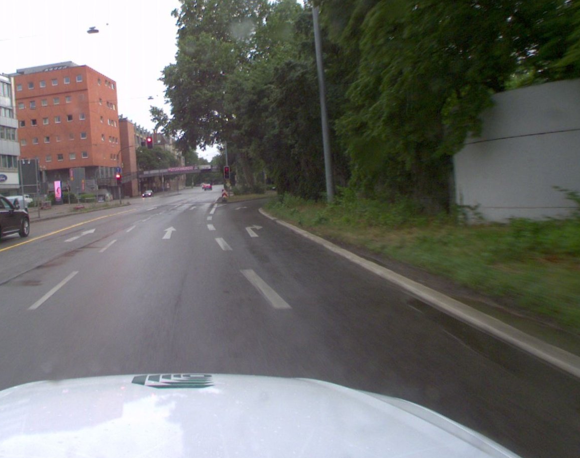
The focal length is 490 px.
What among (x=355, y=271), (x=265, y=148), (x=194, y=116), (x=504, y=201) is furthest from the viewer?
(x=194, y=116)

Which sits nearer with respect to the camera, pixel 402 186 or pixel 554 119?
pixel 554 119

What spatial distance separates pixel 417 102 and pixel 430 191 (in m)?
6.26

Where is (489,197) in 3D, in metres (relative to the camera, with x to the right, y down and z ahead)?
(4.31, -0.76, 12.67)

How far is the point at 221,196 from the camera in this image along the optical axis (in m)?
46.5

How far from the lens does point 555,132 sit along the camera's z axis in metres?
11.4

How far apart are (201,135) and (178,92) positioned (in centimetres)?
932

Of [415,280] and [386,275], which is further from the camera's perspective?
[386,275]

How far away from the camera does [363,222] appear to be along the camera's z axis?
611 inches

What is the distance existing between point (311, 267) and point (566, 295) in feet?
13.8

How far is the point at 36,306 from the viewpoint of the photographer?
6.05 metres

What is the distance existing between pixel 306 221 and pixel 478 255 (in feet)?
30.9

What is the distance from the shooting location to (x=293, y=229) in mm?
17280

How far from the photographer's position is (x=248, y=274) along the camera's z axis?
879 centimetres

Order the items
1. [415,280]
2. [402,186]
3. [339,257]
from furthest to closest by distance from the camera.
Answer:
[402,186] → [339,257] → [415,280]

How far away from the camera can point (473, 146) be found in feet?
42.3

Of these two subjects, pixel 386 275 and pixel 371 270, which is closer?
pixel 386 275

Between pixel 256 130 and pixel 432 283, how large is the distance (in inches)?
940

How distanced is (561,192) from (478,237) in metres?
2.28

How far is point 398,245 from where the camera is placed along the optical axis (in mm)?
10539

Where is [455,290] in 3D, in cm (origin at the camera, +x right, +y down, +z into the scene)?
(209, 78, 747)

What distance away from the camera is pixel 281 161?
30.7 metres

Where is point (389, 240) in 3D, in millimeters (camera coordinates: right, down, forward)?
(2005, 197, 11615)
